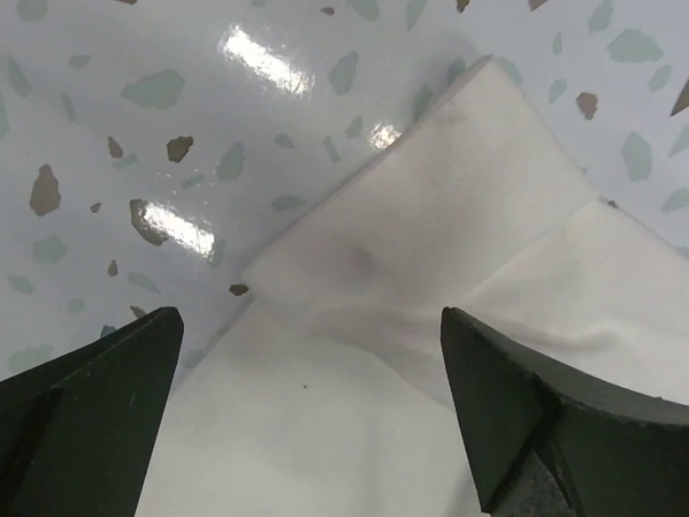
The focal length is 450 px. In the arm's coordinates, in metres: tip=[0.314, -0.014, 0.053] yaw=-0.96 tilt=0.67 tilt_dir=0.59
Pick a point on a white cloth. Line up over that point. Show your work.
White cloth: pixel (473, 217)
Where the gripper would land: (312, 283)
Error right in the picture ≈ 0.067 m
Error up in the picture ≈ 0.030 m
Picture right, in the arm's axes = (cos(yaw), sin(yaw)) = (cos(-0.96), sin(-0.96)) = (0.574, -0.819)
Picture up, in the arm's axes = (-sin(yaw), cos(yaw)) = (0.819, 0.574)
Move = error right × picture right + error up × picture up = 0.067 × (0.574, -0.819) + 0.030 × (0.819, 0.574) = (0.063, -0.038) m
New position = tip + move = (0.314, -0.014) + (0.063, -0.038) = (0.377, -0.052) m
Length of the move = √(0.063² + (-0.038)²) = 0.074 m
Already lined up (within 0.02 m)? 0.074 ≥ 0.02, so no
